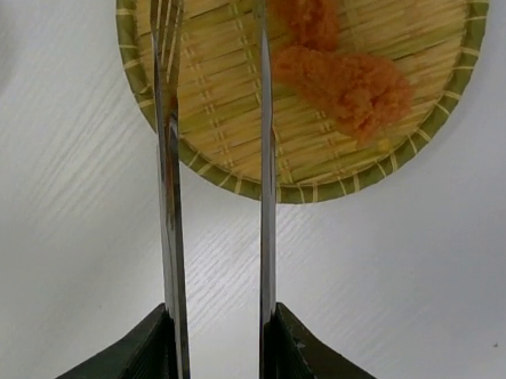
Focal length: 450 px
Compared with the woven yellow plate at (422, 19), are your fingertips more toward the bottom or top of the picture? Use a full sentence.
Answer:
The fingertips are closer to the bottom edge than the woven yellow plate at (422, 19).
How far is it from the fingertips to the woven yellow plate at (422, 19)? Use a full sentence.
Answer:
The Euclidean distance from the gripper fingertips to the woven yellow plate is 0.182 m.
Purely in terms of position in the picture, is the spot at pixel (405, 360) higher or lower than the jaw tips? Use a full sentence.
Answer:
The spot at pixel (405, 360) is lower in the picture.
